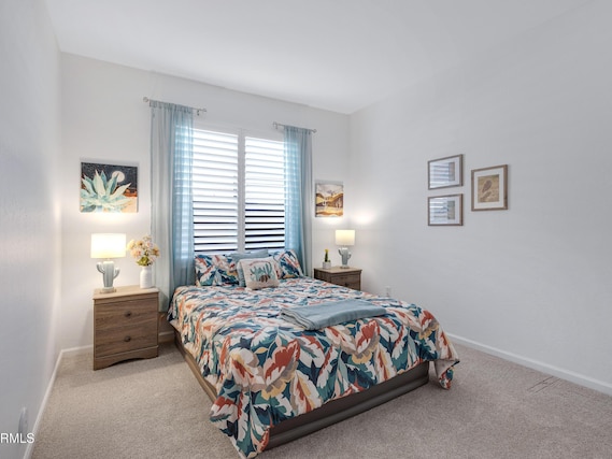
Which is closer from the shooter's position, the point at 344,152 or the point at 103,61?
the point at 103,61

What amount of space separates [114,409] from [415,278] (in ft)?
11.2

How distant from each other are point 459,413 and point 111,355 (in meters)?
2.98

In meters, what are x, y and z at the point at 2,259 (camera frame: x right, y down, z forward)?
(-1.36, 0.14, 1.42)

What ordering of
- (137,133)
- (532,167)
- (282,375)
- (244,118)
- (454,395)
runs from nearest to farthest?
1. (282,375)
2. (454,395)
3. (532,167)
4. (137,133)
5. (244,118)

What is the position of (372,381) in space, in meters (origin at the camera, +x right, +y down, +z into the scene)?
(0.45, 1.04, 2.20)

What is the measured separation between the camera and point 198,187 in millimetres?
3871

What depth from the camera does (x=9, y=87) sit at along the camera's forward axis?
1.54 m

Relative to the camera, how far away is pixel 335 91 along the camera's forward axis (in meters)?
4.30

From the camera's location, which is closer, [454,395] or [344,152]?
[454,395]

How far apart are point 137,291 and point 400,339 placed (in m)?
2.49

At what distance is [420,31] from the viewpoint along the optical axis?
3001 mm

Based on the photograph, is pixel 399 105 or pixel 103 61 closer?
pixel 103 61

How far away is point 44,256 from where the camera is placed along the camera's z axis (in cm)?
238

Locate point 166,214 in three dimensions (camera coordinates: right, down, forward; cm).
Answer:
(-158, -17, 360)

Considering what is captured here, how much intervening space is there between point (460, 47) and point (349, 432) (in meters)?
3.65

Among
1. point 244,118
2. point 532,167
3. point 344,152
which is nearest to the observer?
point 532,167

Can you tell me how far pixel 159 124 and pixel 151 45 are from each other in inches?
31.2

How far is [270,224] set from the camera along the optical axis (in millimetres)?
4393

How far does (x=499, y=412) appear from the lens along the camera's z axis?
227 centimetres

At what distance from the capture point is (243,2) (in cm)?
256

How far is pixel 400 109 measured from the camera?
432 cm

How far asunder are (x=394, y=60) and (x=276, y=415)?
11.7 feet
